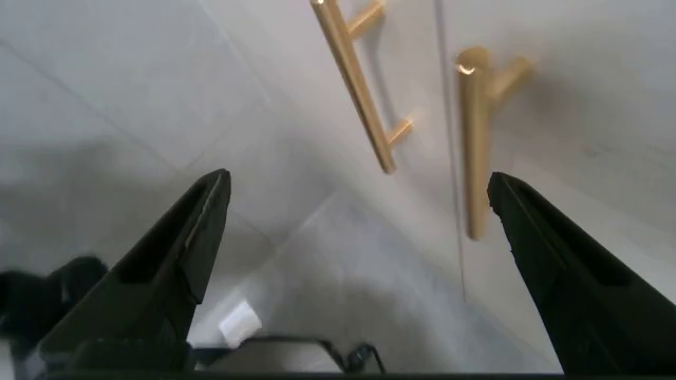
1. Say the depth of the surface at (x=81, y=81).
49.4 centimeters.
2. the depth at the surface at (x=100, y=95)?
51.6 centimeters.
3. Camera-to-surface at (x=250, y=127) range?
67.9 centimeters.
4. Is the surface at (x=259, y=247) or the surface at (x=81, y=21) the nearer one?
The surface at (x=81, y=21).
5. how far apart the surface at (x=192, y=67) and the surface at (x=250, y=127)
15.6 centimeters.
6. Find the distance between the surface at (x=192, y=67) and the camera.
56.0 centimeters.
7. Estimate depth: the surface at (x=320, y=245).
89.9 centimeters.
